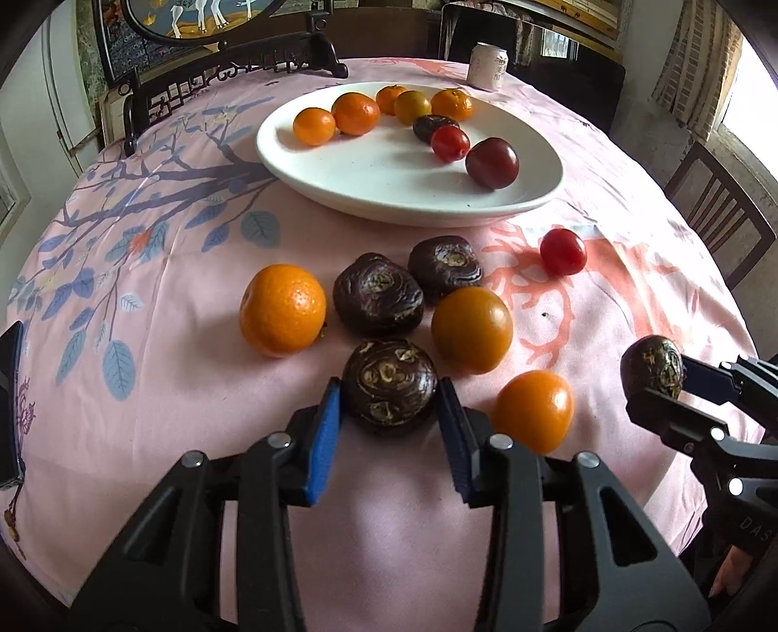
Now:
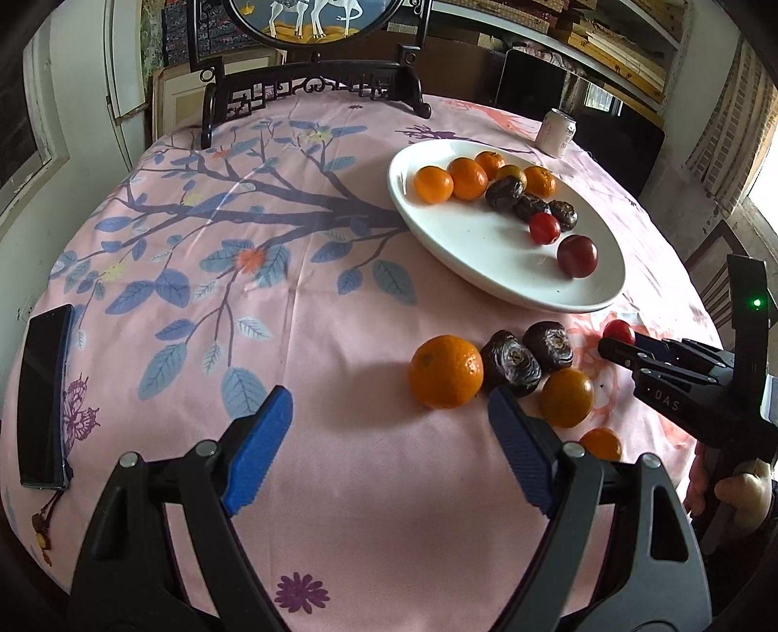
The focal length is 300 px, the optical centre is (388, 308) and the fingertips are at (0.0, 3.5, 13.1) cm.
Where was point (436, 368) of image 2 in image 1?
[250, 302]
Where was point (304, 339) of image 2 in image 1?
[167, 302]
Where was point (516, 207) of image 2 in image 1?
[415, 130]
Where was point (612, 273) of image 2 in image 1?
[542, 174]
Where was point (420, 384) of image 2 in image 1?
[244, 327]
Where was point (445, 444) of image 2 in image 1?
[292, 398]
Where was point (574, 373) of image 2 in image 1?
[475, 293]
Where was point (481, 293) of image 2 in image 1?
[359, 220]
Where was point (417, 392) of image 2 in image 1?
[245, 336]
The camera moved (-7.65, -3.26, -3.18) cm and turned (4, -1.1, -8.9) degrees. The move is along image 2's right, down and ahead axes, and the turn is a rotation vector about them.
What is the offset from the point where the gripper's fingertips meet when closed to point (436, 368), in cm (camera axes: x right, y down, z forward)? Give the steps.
In image 1: (250, 302)
Lens distortion: small
With the camera's turn undone = (250, 302) rotated by (-4, 1.1, 8.9) degrees = (258, 302)
Shift in x = 258 - 436 = -178 px
Pixels from centre = 258 - 388 = -130 px
Depth = (focal length × move right - pixels from centre × move ahead) / shift = (300 × (-7.65) - (-130) × (-3.18)) / (-178) = (-2295 - 413.4) / (-178) = -2708.4 / (-178) = 15.2 cm
Right of the camera = (x - centre x) × depth / focal length = (436 - 388) × 15.2 / 300 = 2.4 cm
Down from the camera = (y - centre y) × depth / focal length = (368 - 308) × 15.2 / 300 = 3.0 cm
From the fingertips = (right, down, depth) - fingertips = (2.4, 3.0, 15.2) - (0.0, 3.5, 13.1) = (2.4, -0.5, 2.1) cm
Is that point where the fingertips would close? no
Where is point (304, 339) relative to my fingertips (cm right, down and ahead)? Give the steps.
In image 1: (167, 302)
Lens distortion: too large to triangulate
Estimated depth ≈ 17.7 cm
Right of the camera ≈ -5.1 cm
Down from the camera ≈ 1.9 cm
From the fingertips = (right, down, depth) - fingertips = (-5.1, 1.9, 17.7) - (0.0, 3.5, 13.1) = (-5.1, -1.6, 4.6) cm
Is that point where the fingertips would close? no
